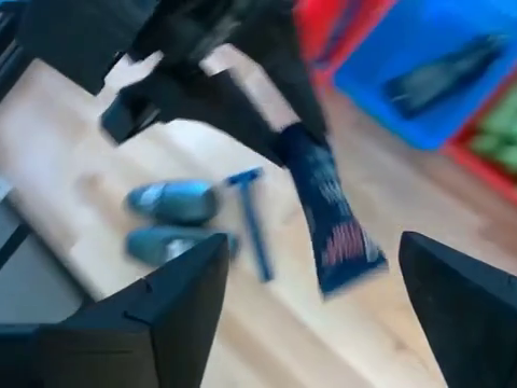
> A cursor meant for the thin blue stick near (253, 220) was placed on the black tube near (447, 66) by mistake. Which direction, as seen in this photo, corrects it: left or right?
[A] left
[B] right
A
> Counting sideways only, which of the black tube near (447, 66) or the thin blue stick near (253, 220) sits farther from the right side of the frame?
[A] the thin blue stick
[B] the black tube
A
